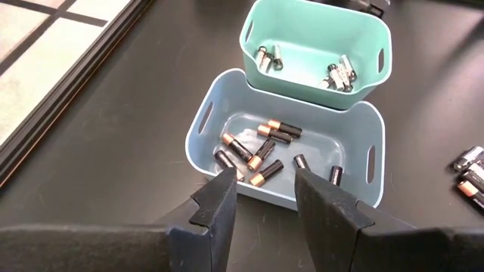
Question: If a robot correctly reported which side of the silvery-white battery at (470, 158) the black-and-copper battery at (266, 148) is on, what did it report, left or right?
Answer: Left

Question: Which direction, left or right, would you tug the teal bin at (318, 31) to get it nearer the middle of the image?
Answer: Left

Question: Is the x-value of the black-and-copper battery at (266, 148) larger than that of the silvery-white battery at (470, 158) in the image?
Answer: No

Question: Which half of the photo, left or right, would you crop off to keep the part of the teal bin at (318, 31)?
Answer: Left

